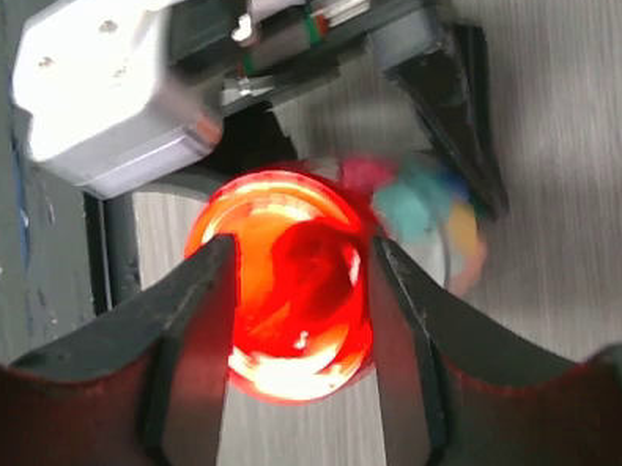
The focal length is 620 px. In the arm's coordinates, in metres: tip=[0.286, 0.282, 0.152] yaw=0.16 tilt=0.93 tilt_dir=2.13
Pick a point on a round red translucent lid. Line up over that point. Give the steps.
Round red translucent lid: pixel (301, 325)
Spot straight below the gripper: (316, 248)
Offset right in the image ≈ -0.003 m
Offset up in the image ≈ -0.019 m
Image right, in the arm's axes = (cos(yaw), sin(yaw)) = (cos(0.16), sin(0.16)) = (0.987, 0.159)
Image up, in the arm's axes = (-sin(yaw), cos(yaw)) = (-0.159, 0.987)
Move = offset right * image right + offset up * image up = -0.003 * (0.987, 0.159) + (-0.019) * (-0.159, 0.987) = (0.000, -0.019) m
New position = tip + move = (0.286, 0.282) + (0.000, -0.019) = (0.286, 0.263) m
Length of the move = sqrt(0.000^2 + (-0.019)^2) = 0.019 m
Lined up before moving (within 0.02 m)? 0.019 < 0.02, so yes
